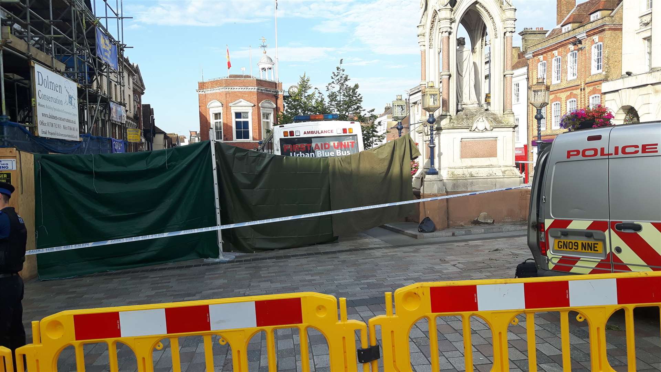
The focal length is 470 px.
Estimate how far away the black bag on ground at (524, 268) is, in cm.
612.1
